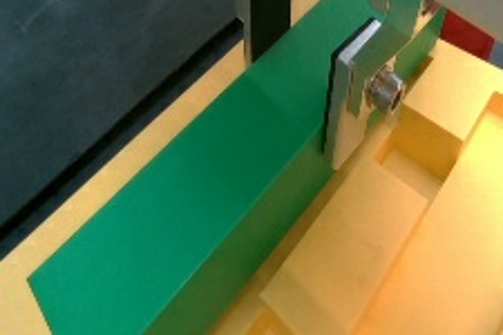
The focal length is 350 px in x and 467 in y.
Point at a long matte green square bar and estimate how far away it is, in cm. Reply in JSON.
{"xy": [135, 291], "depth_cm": 9.9}
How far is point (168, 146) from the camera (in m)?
0.120
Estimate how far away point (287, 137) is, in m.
0.121
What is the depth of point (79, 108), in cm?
24.9
